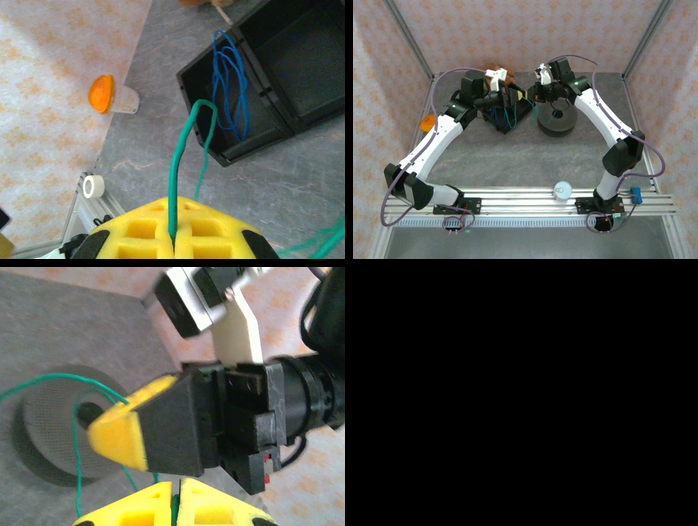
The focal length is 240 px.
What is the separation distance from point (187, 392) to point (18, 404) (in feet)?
1.207

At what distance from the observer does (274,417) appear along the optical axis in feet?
0.385

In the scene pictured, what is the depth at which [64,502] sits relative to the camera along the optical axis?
1.216ft

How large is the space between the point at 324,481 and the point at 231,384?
2.312 feet

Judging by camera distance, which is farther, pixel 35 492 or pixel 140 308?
pixel 140 308

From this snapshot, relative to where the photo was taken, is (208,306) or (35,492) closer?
(208,306)

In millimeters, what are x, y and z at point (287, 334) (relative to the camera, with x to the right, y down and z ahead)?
(310, -169, 644)

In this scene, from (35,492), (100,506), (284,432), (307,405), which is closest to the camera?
(284,432)

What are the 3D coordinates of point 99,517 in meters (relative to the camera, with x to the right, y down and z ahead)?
(-0.020, 0.033, 0.065)

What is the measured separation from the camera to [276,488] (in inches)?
29.45

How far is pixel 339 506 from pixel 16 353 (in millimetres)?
875

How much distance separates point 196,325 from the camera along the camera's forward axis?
0.139 metres

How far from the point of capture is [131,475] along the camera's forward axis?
1.560 feet

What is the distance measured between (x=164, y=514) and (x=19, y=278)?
2.006 feet

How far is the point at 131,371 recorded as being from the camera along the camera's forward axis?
0.618 meters

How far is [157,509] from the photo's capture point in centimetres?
6.9

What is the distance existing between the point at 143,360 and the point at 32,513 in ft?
1.461

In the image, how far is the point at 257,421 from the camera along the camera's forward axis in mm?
115

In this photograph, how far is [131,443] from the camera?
12.8 centimetres

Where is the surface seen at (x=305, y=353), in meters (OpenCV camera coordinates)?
(0.353, -0.115, 0.629)

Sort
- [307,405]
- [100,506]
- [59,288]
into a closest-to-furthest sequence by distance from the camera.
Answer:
1. [307,405]
2. [100,506]
3. [59,288]

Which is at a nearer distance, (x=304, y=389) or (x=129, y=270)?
(x=304, y=389)

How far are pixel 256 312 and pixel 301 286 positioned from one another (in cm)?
12.4
